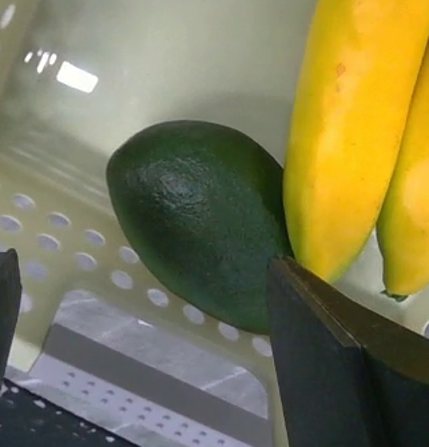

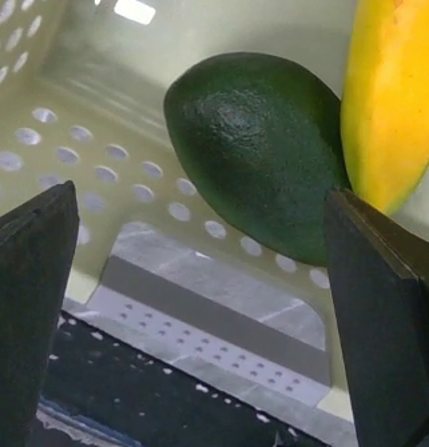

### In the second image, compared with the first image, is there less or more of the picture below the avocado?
more

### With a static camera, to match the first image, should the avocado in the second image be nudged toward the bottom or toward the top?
toward the bottom

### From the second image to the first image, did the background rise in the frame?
no

